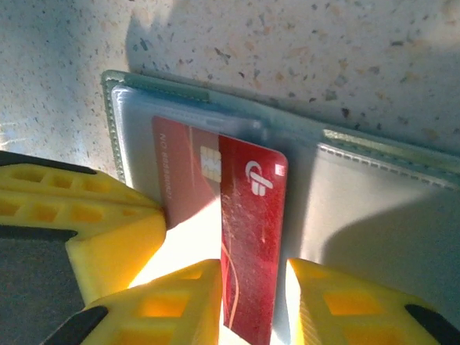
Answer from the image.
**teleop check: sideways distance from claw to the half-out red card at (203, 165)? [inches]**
Left by 0.6 inches.

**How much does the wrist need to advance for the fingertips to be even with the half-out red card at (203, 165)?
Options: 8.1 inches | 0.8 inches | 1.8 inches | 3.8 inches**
0.8 inches

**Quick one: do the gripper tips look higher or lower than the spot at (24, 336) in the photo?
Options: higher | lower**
higher

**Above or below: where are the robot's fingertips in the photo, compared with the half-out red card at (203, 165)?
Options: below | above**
below

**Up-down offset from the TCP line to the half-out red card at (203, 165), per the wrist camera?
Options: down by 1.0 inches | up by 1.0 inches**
up by 1.0 inches

